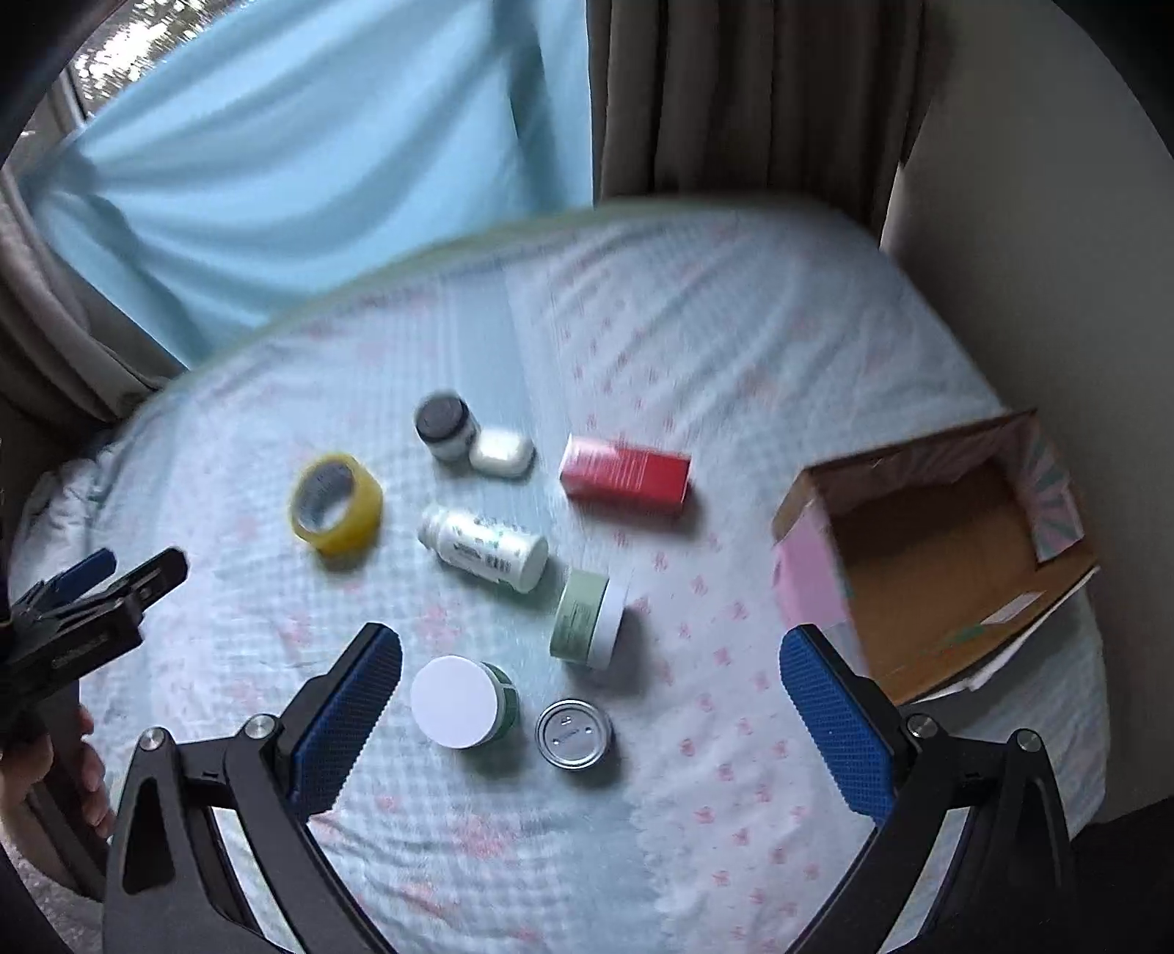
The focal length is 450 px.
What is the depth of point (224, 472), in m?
0.463
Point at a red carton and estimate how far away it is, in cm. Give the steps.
Position in the image: (605, 472)
Endpoints: (561, 465), (687, 485)
Span in the image = sqrt((687 - 561)^2 + (485 - 465)^2) = 128 px
True span ≈ 10.2 cm
Distance from the camera = focal length * true span / span in the image = 450 * 10.2 / 128 = 35.9 cm
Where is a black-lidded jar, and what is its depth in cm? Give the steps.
Position in the image: (446, 425)
Endpoints: (424, 443), (469, 409)
Span in the image = sqrt((469 - 424)^2 + (443 - 409)^2) = 56 px
True span ≈ 5.1 cm
Distance from the camera = focal length * true span / span in the image = 450 * 5.1 / 56 = 41.0 cm
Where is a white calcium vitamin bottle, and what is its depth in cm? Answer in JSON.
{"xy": [495, 551], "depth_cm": 33.6}
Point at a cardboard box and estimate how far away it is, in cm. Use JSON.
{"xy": [927, 551], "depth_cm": 32.3}
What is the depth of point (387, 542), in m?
0.394
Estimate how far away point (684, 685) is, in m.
0.316
